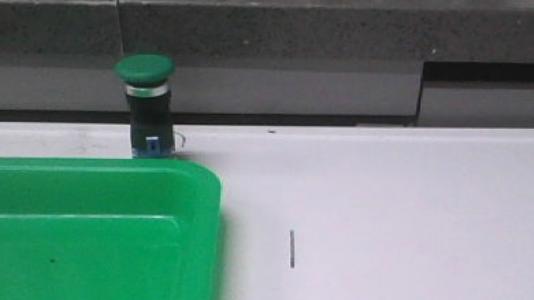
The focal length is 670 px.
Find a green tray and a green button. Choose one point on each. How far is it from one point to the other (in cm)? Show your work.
Green tray: pixel (29, 295), depth ≈ 35.8 cm
Green button: pixel (138, 69), depth ≈ 43.3 cm
Offset in the image plane ≈ 14.5 cm
Depth offset = 43.3 - 35.8 = 7.5 cm
Straight-line distance = √(offset in the image plane² + depth offset²) = √(14.5² + 7.5²) = 16.3 cm
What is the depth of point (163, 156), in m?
0.458
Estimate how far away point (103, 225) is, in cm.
41.2
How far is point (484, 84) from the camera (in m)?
0.527
